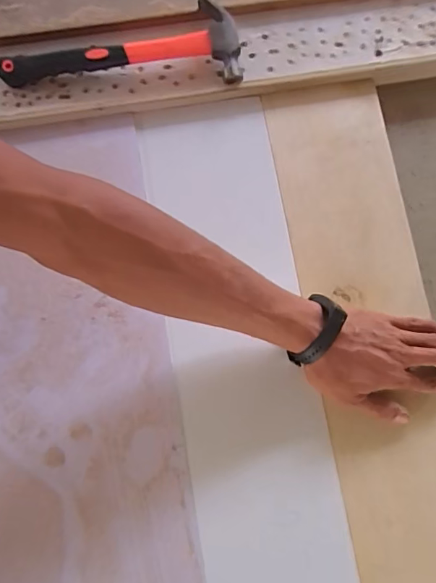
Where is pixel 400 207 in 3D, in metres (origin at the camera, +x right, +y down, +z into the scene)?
(0.200, -0.089, 0.499)

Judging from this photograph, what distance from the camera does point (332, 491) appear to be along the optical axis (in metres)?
0.430

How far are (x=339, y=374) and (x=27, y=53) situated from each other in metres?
0.483

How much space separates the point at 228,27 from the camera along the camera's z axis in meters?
0.516

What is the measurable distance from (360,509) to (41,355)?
35.7 centimetres

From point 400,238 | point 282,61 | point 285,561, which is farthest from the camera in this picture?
point 282,61

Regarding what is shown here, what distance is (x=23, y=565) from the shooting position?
0.418 metres

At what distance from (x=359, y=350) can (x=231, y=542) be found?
0.223 meters

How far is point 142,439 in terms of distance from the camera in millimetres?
437

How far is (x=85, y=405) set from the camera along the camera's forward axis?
0.444 meters

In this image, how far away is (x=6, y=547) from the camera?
0.421 metres

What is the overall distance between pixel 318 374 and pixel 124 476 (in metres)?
0.213

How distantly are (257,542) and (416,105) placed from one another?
52.2 centimetres

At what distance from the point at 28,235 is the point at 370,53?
464 millimetres

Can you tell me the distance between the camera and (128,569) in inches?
16.41

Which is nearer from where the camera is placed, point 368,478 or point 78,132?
point 368,478

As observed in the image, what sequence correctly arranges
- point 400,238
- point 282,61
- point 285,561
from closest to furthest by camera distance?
1. point 285,561
2. point 400,238
3. point 282,61

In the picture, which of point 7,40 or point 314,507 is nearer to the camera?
point 314,507

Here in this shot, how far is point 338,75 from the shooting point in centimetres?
53.4

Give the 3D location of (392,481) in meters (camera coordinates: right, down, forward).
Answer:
(0.174, 0.191, 0.438)

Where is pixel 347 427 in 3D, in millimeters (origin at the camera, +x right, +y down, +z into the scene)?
(131, 139, 446)

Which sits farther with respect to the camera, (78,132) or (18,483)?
(78,132)

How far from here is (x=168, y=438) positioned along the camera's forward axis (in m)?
0.438
